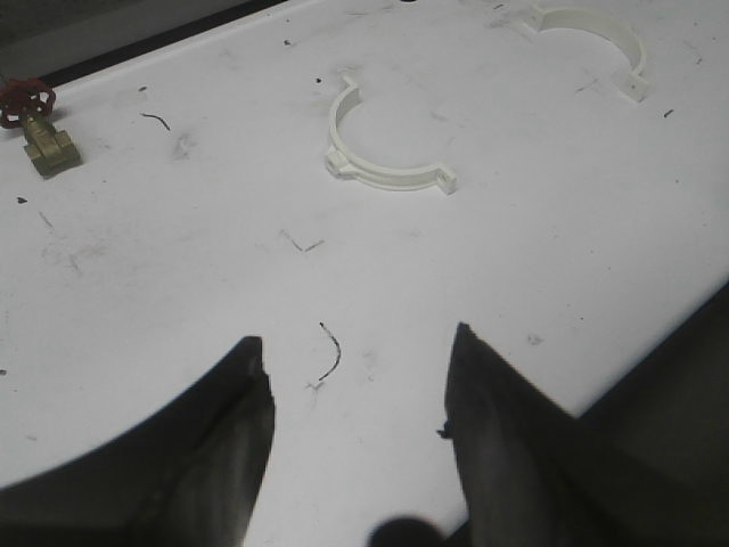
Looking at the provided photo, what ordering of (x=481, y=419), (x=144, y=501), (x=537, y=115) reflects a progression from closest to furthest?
(x=144, y=501), (x=481, y=419), (x=537, y=115)

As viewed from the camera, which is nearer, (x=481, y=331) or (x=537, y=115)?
(x=481, y=331)

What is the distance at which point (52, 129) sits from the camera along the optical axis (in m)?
0.45

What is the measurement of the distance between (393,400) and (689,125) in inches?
15.32

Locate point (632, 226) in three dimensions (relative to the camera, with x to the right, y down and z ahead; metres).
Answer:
(0.215, -0.018, 0.453)

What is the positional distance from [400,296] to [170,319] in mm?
162

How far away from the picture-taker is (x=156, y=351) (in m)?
0.37

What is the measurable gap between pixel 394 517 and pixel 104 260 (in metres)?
0.27

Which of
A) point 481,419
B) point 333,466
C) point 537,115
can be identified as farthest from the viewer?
point 537,115

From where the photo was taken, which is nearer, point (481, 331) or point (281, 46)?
point (481, 331)

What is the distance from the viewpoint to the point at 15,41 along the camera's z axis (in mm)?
469

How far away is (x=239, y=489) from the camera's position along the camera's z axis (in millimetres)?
96

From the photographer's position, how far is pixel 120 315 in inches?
15.24

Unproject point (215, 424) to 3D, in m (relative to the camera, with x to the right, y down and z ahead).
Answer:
(-0.022, 0.026, 0.084)

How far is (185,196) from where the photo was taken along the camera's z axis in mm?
448

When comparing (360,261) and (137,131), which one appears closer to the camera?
(360,261)

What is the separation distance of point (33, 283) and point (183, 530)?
1.277 ft

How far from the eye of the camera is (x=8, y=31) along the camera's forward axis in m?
0.46

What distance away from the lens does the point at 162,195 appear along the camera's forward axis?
0.45 meters

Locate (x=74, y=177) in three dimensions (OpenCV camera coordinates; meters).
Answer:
(-0.234, -0.057, 0.454)

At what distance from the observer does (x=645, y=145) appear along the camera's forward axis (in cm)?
50.6

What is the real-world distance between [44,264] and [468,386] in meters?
0.39

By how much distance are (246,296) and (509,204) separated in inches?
8.82
